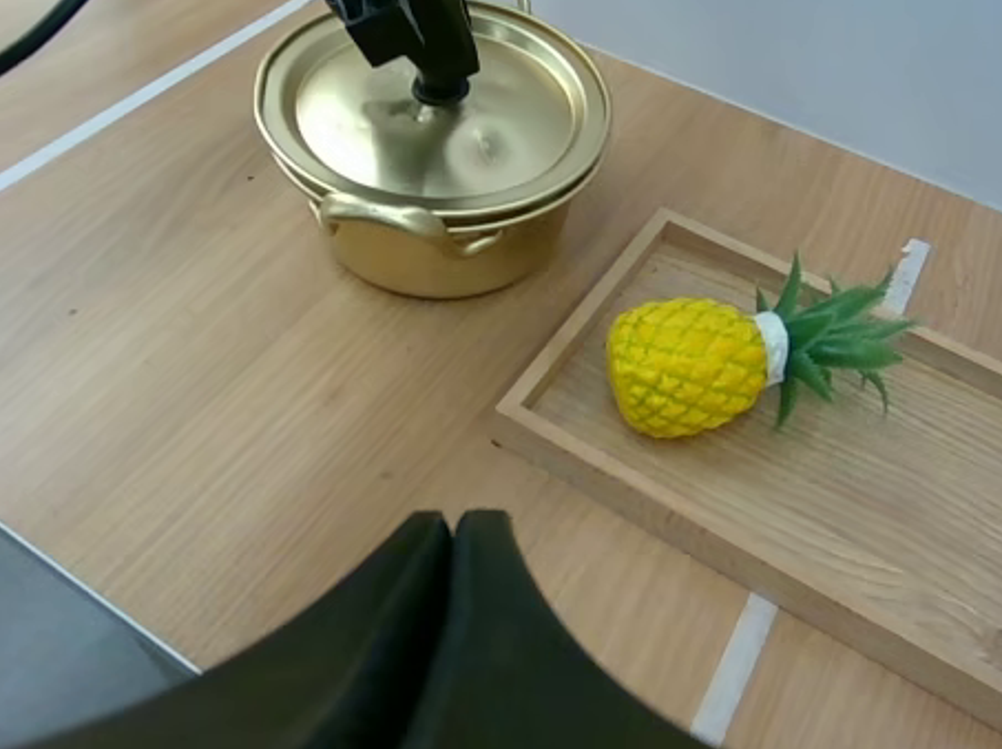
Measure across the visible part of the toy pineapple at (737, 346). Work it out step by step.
Actual span ≈ 13.0 cm
Opposite edges: (610, 365), (909, 321)
Apparent span = √((909 − 610)² + (365 − 321)²) = 302 px
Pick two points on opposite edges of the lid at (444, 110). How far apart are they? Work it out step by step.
Actual span ≈ 16.9 cm
Opposite edges: (261, 128), (606, 96)
Apparent span = √((606 − 261)² + (128 − 96)²) = 346 px
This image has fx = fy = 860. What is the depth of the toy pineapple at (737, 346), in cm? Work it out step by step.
Distance = focal length × actual span ÷ apparent span = 860 × 13.0 ÷ 302 = 37.0 cm
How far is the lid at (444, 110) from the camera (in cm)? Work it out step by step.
Distance = focal length × actual span ÷ apparent span = 860 × 16.9 ÷ 346 = 42.0 cm
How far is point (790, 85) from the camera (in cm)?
54.4
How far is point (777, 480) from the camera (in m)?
0.374
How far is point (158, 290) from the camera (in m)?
0.426
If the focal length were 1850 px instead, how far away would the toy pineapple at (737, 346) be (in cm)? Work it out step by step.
Distance = focal length × actual span ÷ apparent span = 1850 × 13.0 ÷ 302 = 79.6 cm
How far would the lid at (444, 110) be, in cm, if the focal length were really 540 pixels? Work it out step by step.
Distance = focal length × actual span ÷ apparent span = 540 × 16.9 ÷ 346 = 26.4 cm
